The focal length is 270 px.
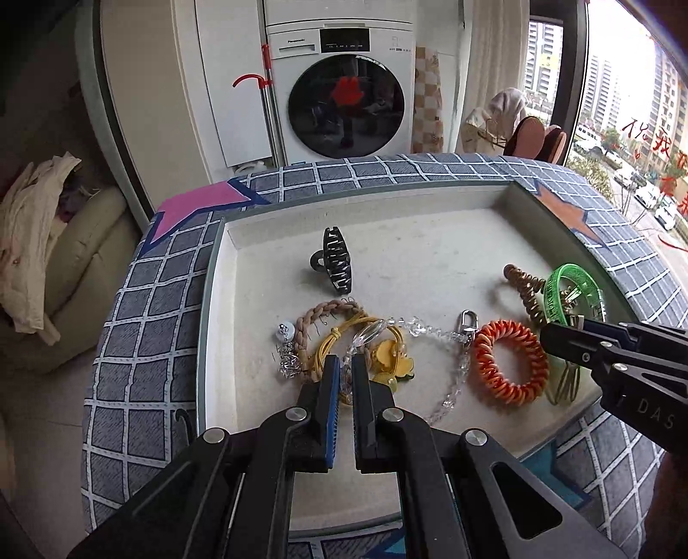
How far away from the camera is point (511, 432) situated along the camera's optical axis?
0.362ft

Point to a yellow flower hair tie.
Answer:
(389, 356)

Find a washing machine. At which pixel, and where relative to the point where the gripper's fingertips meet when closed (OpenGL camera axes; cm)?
[344, 85], offset (-0.9, 86.2, -68.5)

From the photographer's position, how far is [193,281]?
198 mm

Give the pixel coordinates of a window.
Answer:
[637,107]

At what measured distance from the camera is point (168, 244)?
0.238m

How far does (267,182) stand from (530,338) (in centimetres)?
30.8

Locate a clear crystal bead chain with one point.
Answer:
(430, 329)

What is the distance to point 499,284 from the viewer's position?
0.580 feet

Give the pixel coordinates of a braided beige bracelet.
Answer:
(327, 310)

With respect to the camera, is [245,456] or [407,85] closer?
[245,456]

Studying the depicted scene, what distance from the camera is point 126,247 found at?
0.721m

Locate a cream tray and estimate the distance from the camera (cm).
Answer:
(430, 257), 19.5 cm

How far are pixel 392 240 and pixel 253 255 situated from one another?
0.114 metres

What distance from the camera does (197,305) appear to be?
180 mm

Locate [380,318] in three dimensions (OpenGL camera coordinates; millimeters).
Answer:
(21, -15, -162)

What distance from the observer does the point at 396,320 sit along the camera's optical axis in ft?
0.528

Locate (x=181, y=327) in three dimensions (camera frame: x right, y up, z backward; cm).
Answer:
(-12.3, -2.5, -16.9)

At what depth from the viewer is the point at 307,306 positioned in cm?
17.1

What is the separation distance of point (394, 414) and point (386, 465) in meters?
0.017

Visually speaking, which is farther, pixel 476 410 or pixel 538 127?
pixel 538 127

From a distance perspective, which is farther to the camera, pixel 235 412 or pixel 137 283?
pixel 137 283

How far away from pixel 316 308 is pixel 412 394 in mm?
77
